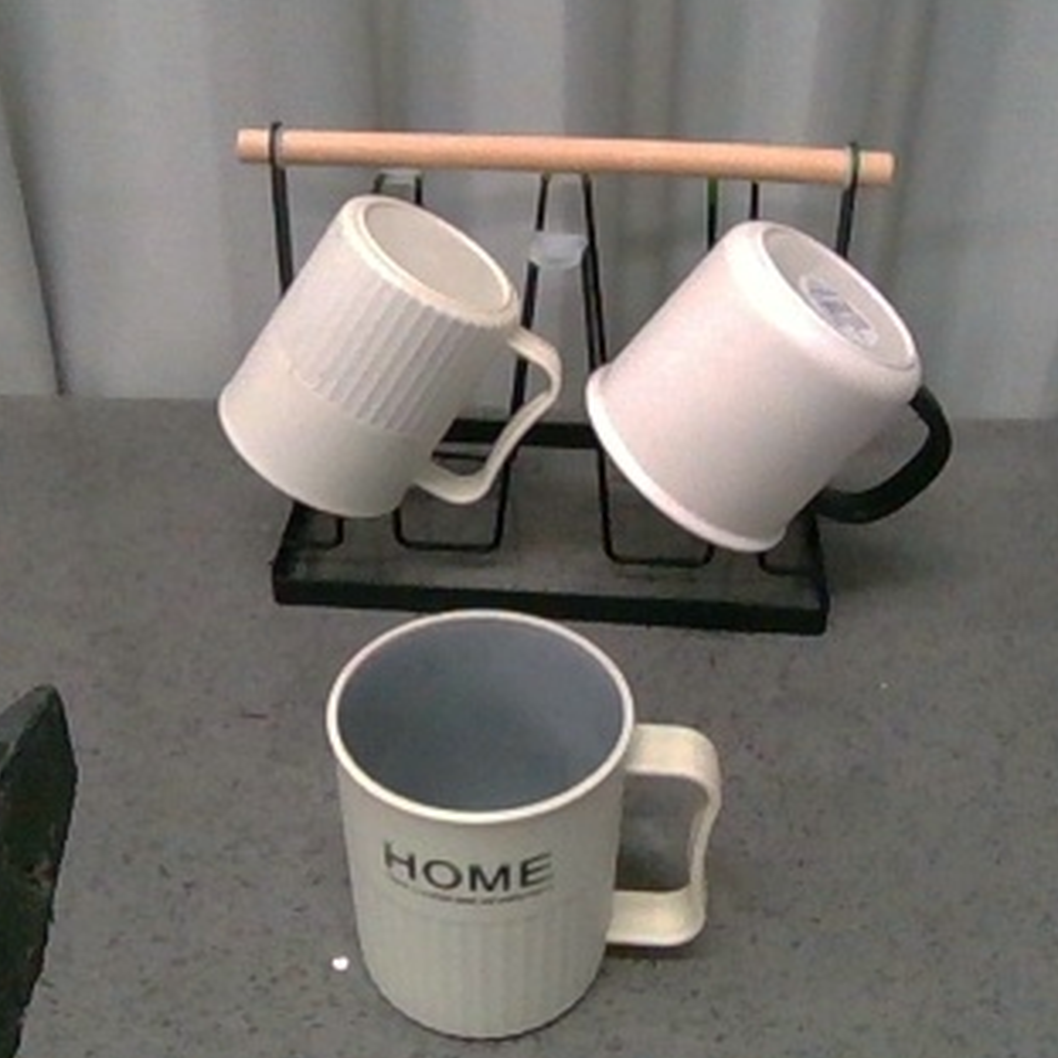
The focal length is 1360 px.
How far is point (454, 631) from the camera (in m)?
0.408
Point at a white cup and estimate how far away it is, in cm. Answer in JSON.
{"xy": [358, 375], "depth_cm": 48.3}
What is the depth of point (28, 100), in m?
0.649
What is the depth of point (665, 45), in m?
0.645
